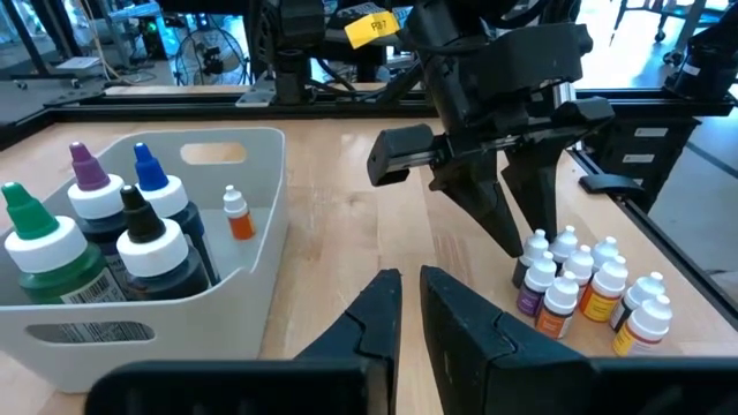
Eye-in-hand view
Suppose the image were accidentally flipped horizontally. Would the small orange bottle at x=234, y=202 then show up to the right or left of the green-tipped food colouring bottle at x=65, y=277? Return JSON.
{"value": "left"}
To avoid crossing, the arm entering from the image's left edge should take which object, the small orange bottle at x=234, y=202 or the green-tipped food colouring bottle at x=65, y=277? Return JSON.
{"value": "the green-tipped food colouring bottle"}
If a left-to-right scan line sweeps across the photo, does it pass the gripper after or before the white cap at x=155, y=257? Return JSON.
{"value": "after"}
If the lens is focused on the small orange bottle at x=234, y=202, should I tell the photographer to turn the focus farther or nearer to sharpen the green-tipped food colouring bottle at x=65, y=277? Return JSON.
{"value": "nearer"}
